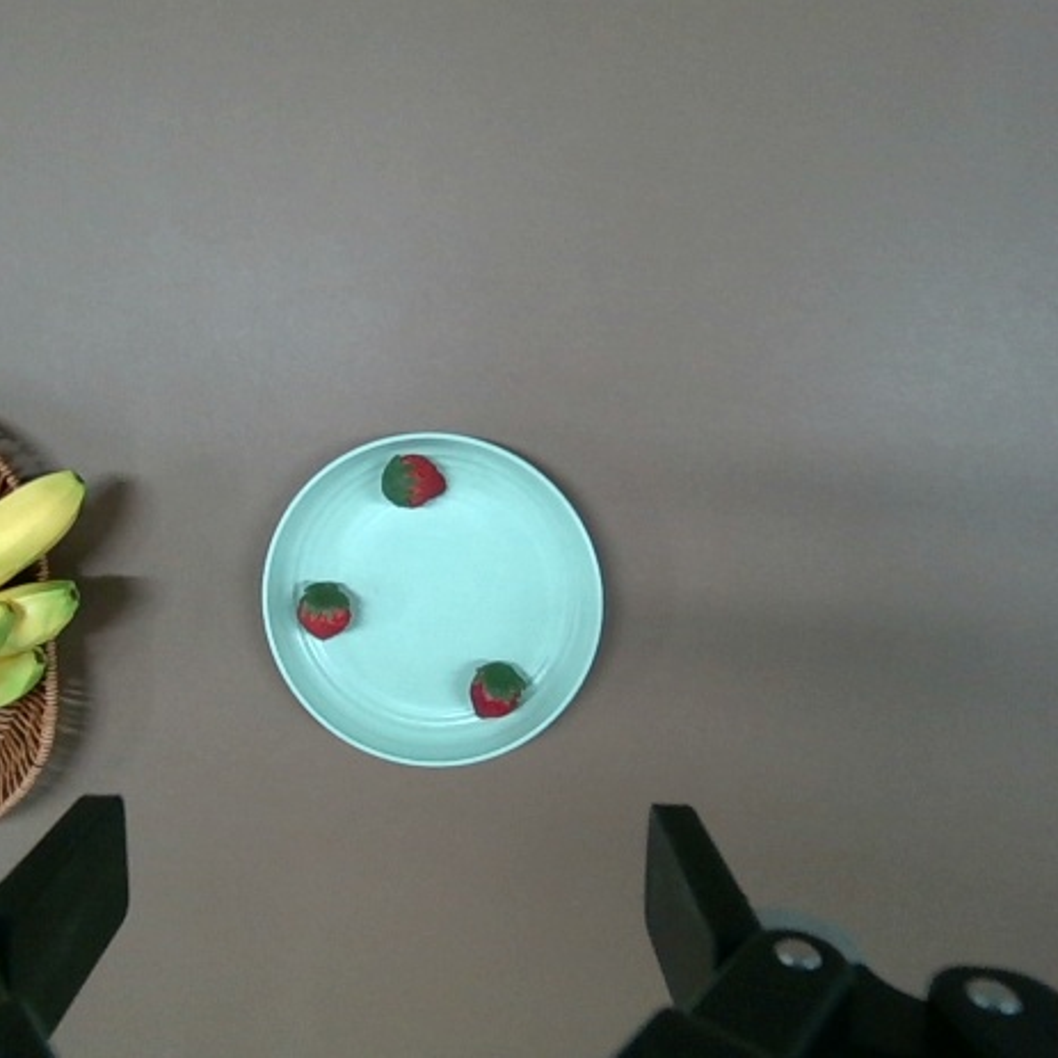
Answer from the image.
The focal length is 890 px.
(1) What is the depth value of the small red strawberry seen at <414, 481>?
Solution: 0.50 metres
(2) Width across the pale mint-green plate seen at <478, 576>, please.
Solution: 0.20 metres
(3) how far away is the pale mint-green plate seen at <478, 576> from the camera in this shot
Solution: 0.53 metres
